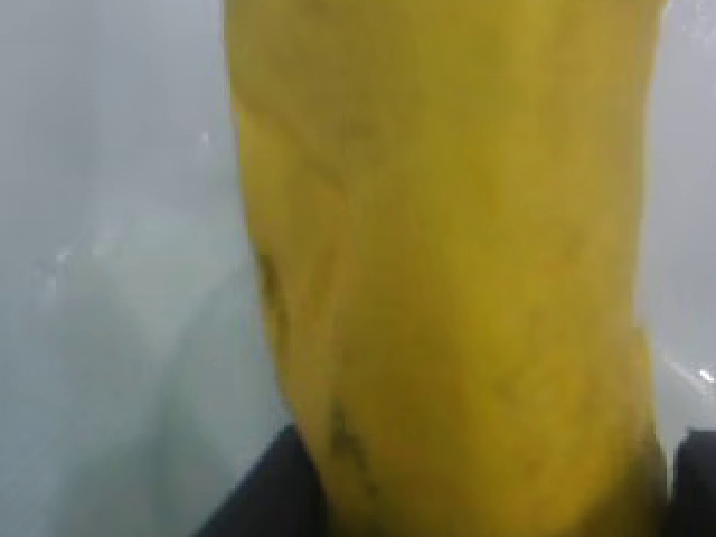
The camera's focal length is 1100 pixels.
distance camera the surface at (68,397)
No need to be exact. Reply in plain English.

Measured from the camera, the surface at (68,397) is 196 mm away.

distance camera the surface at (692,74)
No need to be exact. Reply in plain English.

Measured from the camera, the surface at (692,74) is 224 mm away.

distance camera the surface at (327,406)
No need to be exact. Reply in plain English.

Measured from the camera, the surface at (327,406) is 97 mm away.

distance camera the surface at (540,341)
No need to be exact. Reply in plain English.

Measured from the camera, the surface at (540,341) is 88 mm away.

